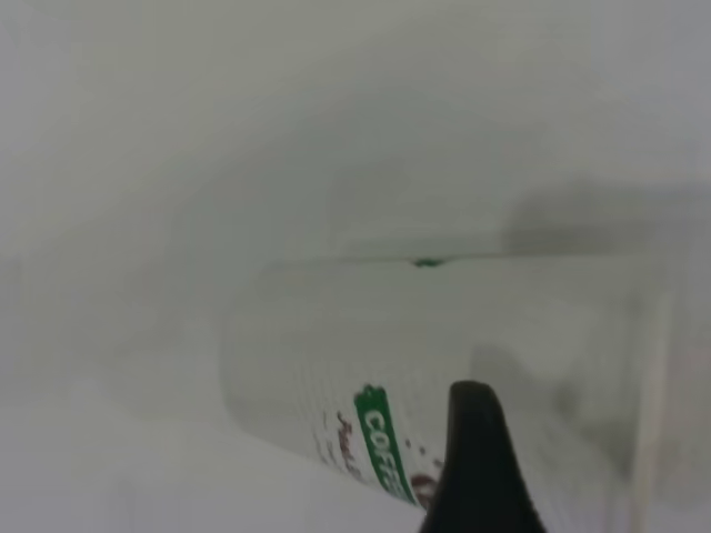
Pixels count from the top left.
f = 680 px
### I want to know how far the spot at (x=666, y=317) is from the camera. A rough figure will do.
about 23 centimetres

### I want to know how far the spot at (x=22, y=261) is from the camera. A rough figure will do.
about 32 centimetres

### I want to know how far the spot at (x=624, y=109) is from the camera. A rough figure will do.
about 24 centimetres

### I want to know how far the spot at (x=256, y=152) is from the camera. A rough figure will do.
about 28 centimetres

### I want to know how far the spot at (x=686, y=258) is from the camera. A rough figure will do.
about 23 centimetres

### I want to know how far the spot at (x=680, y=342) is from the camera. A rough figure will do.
about 23 centimetres

